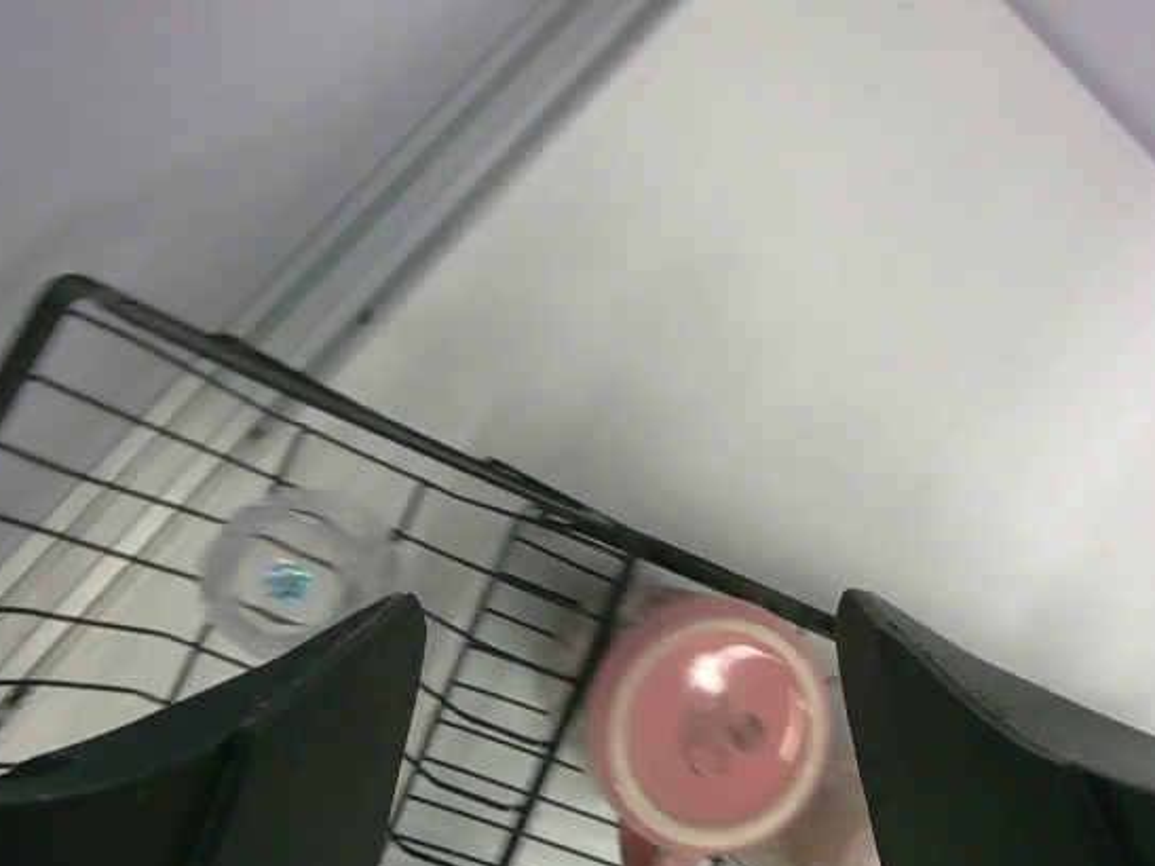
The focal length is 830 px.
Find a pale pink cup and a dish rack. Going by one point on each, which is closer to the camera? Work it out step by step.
Pale pink cup: at (710, 706), depth: about 27.4 cm
Dish rack: at (83, 505), depth: about 37.3 cm
Depths: 27.4 < 37.3
Answer: pale pink cup
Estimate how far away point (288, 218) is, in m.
0.374
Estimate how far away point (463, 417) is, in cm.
40.2
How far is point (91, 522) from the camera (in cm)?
37.3
